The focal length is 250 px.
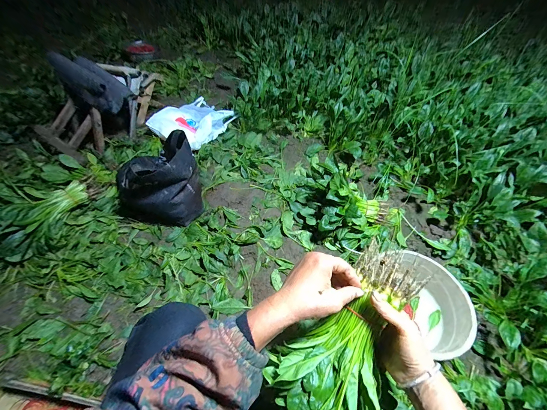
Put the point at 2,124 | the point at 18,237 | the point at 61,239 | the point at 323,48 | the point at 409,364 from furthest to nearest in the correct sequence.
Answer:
the point at 323,48 > the point at 2,124 > the point at 61,239 > the point at 18,237 > the point at 409,364

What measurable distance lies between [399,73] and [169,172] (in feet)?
3.99

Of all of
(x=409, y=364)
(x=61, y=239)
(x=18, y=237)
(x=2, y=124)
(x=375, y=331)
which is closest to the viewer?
(x=409, y=364)

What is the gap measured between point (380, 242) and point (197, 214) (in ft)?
2.12

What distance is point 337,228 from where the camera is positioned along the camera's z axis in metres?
0.84

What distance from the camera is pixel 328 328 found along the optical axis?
374 millimetres

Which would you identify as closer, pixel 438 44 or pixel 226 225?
pixel 226 225

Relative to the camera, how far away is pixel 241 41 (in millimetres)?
1676

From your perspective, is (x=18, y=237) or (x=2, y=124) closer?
(x=18, y=237)

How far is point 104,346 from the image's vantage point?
0.66m

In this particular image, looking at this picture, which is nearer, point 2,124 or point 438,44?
point 2,124

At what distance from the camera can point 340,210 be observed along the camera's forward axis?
0.82m

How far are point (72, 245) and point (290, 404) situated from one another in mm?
823

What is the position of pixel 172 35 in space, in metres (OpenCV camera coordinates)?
(-0.764, -1.286, 1.895)

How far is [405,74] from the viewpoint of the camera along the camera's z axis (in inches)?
50.62

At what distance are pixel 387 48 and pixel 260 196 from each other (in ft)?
3.89

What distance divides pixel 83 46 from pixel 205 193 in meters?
1.54

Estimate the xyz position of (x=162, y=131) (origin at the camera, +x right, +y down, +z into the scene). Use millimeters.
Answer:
(-467, -309, 1057)

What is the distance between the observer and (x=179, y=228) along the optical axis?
86.4 centimetres

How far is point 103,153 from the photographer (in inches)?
40.84

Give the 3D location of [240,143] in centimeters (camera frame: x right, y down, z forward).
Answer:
(-15.1, -27.9, 114.0)

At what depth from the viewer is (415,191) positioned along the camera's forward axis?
99.8 centimetres

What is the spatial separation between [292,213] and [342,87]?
29.19 inches
